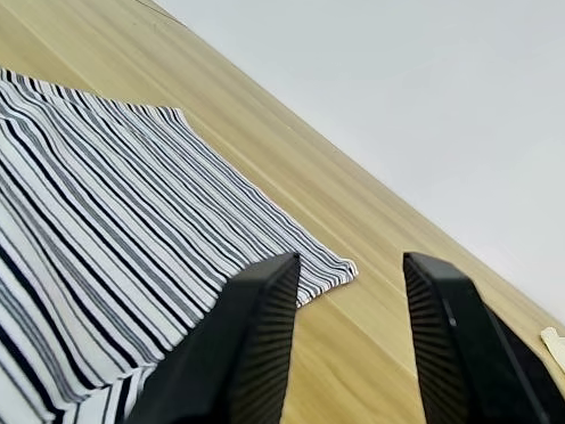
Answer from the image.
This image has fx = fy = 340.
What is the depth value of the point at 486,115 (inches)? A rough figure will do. 23 inches
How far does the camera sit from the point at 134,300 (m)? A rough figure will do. 0.20 meters
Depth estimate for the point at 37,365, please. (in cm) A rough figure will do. 14 centimeters
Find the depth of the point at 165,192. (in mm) 315 millimeters
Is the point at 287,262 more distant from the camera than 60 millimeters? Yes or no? yes
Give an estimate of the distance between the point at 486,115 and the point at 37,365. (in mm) 677 millimeters
